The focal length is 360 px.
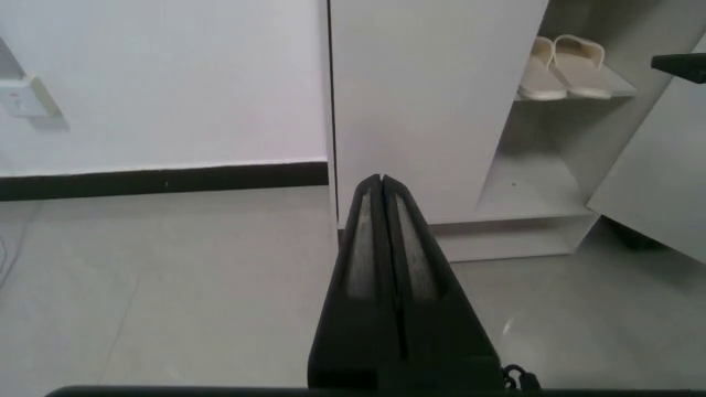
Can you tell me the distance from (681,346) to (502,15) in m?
0.644

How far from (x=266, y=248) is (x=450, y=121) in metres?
0.434

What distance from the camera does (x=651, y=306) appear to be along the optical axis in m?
0.647

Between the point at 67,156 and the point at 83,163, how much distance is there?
0.029 m

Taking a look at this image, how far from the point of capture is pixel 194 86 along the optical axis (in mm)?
644

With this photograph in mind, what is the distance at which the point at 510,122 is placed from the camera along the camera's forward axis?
0.747 m

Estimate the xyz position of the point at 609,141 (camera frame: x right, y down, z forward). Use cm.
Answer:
(41.1, -10.1, 55.8)

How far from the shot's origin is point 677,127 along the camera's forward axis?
18.48 inches

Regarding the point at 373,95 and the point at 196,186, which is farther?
the point at 196,186

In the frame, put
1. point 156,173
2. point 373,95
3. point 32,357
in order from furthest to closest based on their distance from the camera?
point 156,173 > point 32,357 > point 373,95

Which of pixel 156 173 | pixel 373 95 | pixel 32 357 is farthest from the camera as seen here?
pixel 156 173

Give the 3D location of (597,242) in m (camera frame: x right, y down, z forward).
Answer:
(0.514, 0.079, 0.734)

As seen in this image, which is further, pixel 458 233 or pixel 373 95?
pixel 458 233

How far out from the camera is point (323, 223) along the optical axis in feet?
2.436

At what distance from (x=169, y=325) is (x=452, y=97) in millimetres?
580

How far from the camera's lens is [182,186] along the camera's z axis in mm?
778

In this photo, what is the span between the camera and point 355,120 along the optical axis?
0.438 meters

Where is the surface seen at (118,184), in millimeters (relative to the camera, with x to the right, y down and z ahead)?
(-505, -43, 758)

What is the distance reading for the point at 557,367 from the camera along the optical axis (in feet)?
1.879

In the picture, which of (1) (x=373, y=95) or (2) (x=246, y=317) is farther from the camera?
(2) (x=246, y=317)

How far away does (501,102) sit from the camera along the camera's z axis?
44.0 cm

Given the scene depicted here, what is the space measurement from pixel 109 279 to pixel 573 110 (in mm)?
916

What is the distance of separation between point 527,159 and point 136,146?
78.4cm
